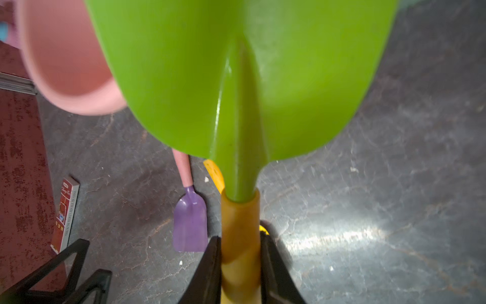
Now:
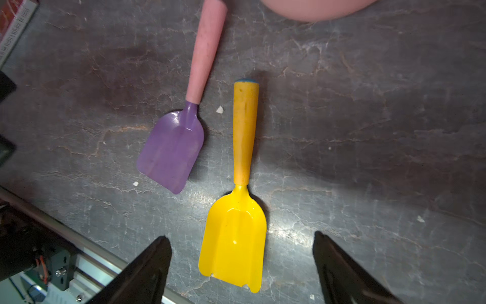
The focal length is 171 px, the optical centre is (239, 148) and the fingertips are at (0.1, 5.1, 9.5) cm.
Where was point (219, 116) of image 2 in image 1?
[208, 183]
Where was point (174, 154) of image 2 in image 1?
[193, 225]
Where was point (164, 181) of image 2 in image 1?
[195, 247]
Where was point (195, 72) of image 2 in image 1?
[180, 168]
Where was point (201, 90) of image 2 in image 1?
[190, 175]
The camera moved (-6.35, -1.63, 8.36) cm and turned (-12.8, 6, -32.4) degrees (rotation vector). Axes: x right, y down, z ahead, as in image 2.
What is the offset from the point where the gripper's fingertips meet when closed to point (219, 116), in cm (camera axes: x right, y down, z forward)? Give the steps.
In image 1: (208, 183)
Lens distortion: small
With the camera's turn undone = (208, 183) rotated by (12.8, -6, 32.4) degrees = (187, 119)
Parallax in x = 187 − 219 = -32 px
Pixels from centre = 187 − 239 = -52 px
Depth = (focal length × move right − pixels from centre × move ahead) ÷ parallax = (171 × (-6.35) − (-52) × 8.36) ÷ (-32) = (-1085.85 − (-434.72)) ÷ (-32) = -651.13 ÷ (-32) = 20.3 cm
Right of the camera ≈ -2.4 cm
Down from the camera ≈ -3.6 cm
From the fingertips = (right, down, depth) − fingertips = (-2.4, -3.6, 20.3) − (0.1, 5.1, 9.5) = (-2.5, -8.7, 10.8) cm
Is that point where the fingertips would close? no
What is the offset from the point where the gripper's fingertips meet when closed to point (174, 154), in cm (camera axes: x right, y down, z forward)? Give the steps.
In image 1: (193, 225)
Lens distortion: small, but non-square pixels can throw off triangulation
Depth by eye ≈ 21.3 cm
Right of the camera ≈ -8.2 cm
Down from the camera ≈ 0.6 cm
From the fingertips = (right, down, depth) − fingertips = (-8.2, 0.6, 21.3) − (0.1, 5.1, 9.5) = (-8.3, -4.5, 11.8) cm
Is that point where the fingertips would close? no
